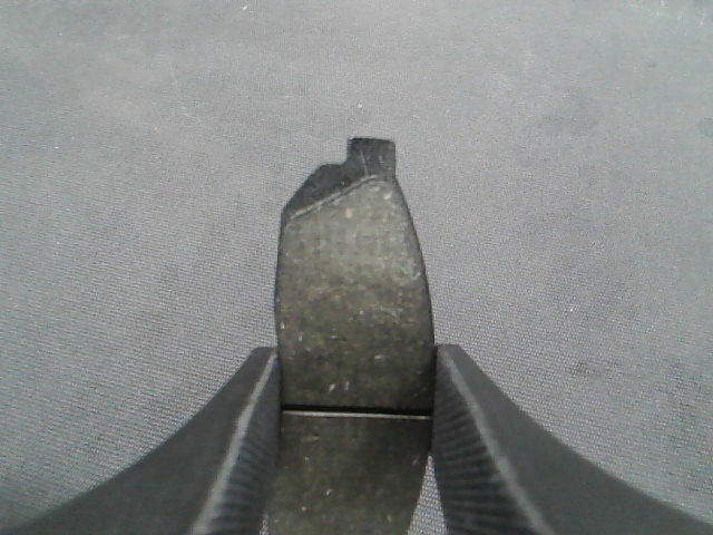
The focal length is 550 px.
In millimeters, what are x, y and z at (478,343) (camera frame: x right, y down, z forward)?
(75, 58, 335)

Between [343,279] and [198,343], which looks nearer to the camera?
[343,279]

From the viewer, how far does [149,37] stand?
1.700ft

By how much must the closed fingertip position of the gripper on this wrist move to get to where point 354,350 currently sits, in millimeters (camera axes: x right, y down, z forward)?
(0, -8, 0)

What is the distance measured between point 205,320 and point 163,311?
0.029 m

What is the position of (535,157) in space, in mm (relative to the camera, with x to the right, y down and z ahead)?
(138, -69, 422)

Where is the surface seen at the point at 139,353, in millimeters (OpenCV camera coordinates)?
(-130, 64, 334)

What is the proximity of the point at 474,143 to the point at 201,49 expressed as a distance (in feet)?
0.868

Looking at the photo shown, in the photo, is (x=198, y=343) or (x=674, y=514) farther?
(x=198, y=343)

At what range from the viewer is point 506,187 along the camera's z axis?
0.405m

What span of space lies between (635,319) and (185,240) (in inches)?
11.70

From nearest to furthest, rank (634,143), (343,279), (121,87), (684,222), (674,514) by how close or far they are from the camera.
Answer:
(674,514) < (343,279) < (684,222) < (634,143) < (121,87)

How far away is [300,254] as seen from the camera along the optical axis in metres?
0.118

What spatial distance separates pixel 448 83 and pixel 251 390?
427mm

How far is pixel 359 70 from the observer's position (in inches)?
19.17

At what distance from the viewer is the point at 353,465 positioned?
12.4 cm

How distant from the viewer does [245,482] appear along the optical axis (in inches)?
3.37

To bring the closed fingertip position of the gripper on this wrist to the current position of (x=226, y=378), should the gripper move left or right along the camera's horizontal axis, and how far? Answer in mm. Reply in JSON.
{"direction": "left", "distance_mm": 75}

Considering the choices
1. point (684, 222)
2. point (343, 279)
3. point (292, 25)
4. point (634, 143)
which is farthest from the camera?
point (292, 25)

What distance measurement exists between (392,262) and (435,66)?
0.410 meters

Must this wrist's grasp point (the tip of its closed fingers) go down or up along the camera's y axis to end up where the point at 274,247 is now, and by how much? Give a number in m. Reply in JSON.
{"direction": "up", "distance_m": 0.030}

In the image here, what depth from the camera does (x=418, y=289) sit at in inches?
4.72

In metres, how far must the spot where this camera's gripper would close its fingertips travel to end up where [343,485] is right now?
0.024

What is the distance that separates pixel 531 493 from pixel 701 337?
1.079 ft

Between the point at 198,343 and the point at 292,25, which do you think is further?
the point at 292,25

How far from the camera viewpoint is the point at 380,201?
0.118 metres

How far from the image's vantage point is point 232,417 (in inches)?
3.42
